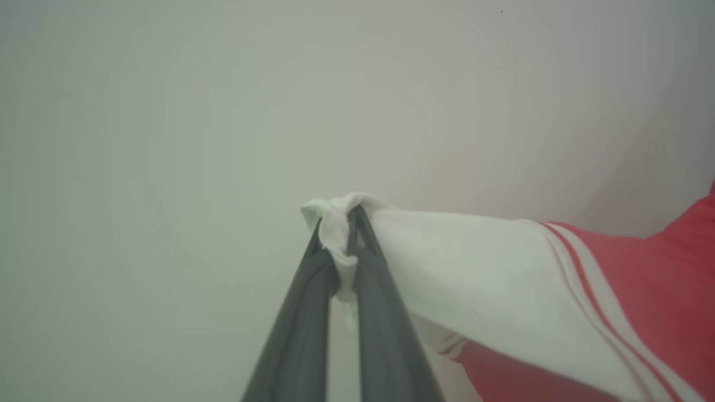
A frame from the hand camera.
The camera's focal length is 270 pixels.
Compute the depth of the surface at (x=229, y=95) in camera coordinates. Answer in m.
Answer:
0.28 m
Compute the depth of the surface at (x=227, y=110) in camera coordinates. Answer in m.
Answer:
0.28 m
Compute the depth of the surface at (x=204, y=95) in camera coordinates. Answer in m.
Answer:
0.27 m
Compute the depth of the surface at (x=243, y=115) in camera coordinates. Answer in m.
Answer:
0.29 m
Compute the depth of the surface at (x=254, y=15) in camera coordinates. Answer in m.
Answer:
0.27 m
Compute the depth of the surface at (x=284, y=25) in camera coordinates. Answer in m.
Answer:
0.27 m
